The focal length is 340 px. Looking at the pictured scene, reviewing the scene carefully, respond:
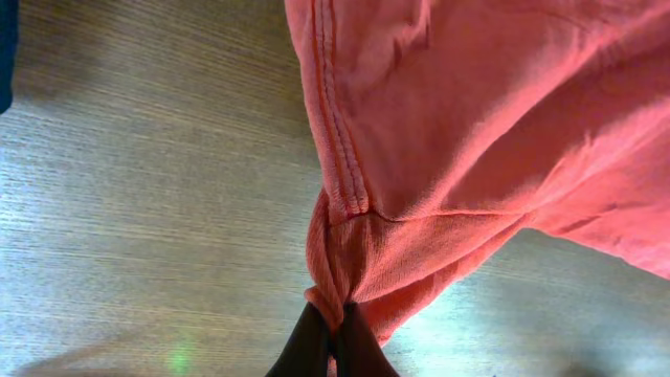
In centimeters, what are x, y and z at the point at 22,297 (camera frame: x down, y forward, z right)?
(6.1, 18.9, -17.6)

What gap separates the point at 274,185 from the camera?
197 mm

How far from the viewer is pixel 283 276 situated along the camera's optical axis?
0.23 meters

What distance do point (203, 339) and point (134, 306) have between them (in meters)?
0.05

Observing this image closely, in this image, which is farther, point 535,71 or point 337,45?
point 535,71

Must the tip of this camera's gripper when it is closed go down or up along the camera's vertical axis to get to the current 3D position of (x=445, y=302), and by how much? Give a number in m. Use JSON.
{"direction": "down", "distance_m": 0.058}

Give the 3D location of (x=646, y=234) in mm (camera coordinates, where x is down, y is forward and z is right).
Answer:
(37, 277, 256)

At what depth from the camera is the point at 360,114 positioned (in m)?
0.17

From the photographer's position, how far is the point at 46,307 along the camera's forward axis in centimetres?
19.4

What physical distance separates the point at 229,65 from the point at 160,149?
5.6 centimetres

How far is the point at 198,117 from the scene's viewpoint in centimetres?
17.1

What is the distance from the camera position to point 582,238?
272 millimetres

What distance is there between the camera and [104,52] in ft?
0.49

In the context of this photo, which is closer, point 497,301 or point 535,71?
point 535,71

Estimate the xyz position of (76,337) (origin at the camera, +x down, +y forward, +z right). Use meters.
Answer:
(0.092, 0.208, -0.160)

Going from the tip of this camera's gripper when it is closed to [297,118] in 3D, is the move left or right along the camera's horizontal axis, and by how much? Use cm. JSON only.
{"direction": "left", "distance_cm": 2.0}

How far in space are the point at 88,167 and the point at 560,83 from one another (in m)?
0.27

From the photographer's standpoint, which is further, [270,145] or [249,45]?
[270,145]

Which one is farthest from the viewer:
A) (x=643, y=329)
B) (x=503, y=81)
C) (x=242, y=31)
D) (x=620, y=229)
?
(x=643, y=329)

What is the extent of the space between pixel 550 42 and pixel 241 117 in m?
0.17

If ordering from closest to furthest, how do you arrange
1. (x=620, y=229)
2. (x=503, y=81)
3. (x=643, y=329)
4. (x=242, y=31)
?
(x=242, y=31) → (x=503, y=81) → (x=620, y=229) → (x=643, y=329)

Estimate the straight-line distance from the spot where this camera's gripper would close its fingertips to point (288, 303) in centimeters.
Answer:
15.2

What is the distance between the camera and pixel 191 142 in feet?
0.57

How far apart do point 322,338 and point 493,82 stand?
166mm

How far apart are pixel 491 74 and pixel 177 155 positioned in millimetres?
171

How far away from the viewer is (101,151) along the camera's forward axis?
6.57 inches

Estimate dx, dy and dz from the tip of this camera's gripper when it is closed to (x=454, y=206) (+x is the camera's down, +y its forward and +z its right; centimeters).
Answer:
(-2.4, 9.0, 6.5)
